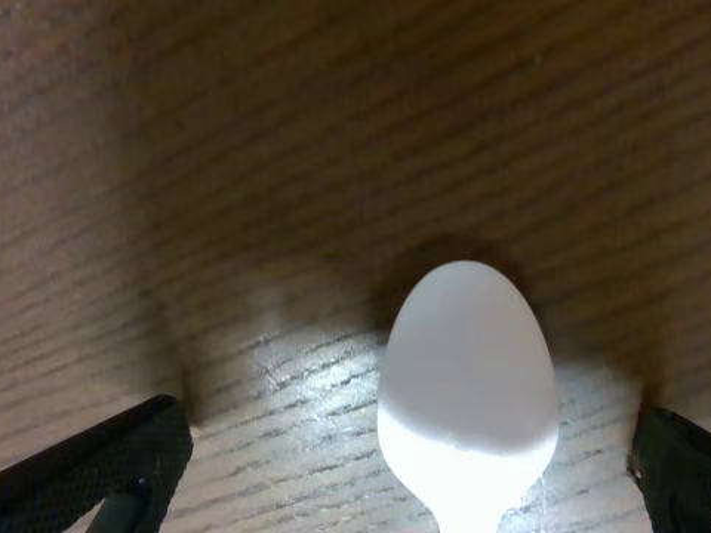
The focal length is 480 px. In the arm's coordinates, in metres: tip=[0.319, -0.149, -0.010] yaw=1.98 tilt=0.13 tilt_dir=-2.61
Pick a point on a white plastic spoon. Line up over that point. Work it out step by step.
White plastic spoon: pixel (465, 370)
Where the gripper would land: (407, 440)
Offset right in the picture ≈ 0.009 m
Offset up in the picture ≈ 0.017 m
Picture right, in the arm's axes = (cos(yaw), sin(yaw)) = (cos(1.98), sin(1.98)) = (-0.398, 0.917)
Picture up, in the arm's axes = (-sin(yaw), cos(yaw)) = (-0.917, -0.398)
Move = offset right * picture right + offset up * picture up = 0.009 * (-0.398, 0.917) + 0.017 * (-0.917, -0.398) = (-0.019, 0.001) m
Target = tip + move = (0.319, -0.149) + (-0.019, 0.001) = (0.300, -0.148) m
Length of the move = sqrt((-0.019)^2 + 0.001^2) = 0.019 m
Lined up before the move (within 0.02 m)? 0.019 < 0.02, so yes
